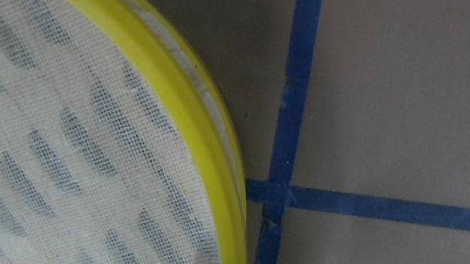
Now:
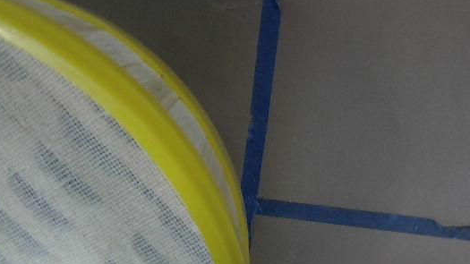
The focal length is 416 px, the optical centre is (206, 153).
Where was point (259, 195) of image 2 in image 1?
[292, 182]
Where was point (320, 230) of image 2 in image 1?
[369, 227]
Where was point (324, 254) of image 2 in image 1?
[373, 258]
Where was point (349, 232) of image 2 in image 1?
[407, 230]
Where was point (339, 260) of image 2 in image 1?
out of view
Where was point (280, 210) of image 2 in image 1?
[319, 202]
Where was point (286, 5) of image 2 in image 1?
out of view
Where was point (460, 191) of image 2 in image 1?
out of view
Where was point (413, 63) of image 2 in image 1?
out of view
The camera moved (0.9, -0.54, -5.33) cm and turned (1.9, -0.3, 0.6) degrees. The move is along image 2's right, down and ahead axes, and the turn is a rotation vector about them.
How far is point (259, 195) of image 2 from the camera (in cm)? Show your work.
Same point in image 1: (292, 182)
Lens distortion: small
With the camera's turn undone = (292, 182) rotated by (-1.9, 0.3, -0.6) degrees = (295, 195)
Shift in x = 295 − 259 = 36 px
Pixels from centre = 295 − 206 = 89 px
Depth = (focal length × move right − pixels from centre × move ahead) ÷ shift = (416 × 0.9 − 89 × (-5.33)) ÷ 36 = (374.4 − (-474.37)) ÷ 36 = 848.77 ÷ 36 = 23.6 cm
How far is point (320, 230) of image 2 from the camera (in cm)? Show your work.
Same point in image 1: (369, 227)
Lens distortion: small
With the camera's turn undone = (369, 227) rotated by (-1.9, 0.3, -0.6) degrees = (373, 240)
Shift in x = 373 − 320 = 53 px
Pixels from centre = 373 − 206 = 167 px
Depth = (focal length × move right − pixels from centre × move ahead) ÷ shift = (416 × 0.9 − 167 × (-5.33)) ÷ 53 = (374.4 − (-890.11)) ÷ 53 = 1264.51 ÷ 53 = 23.9 cm
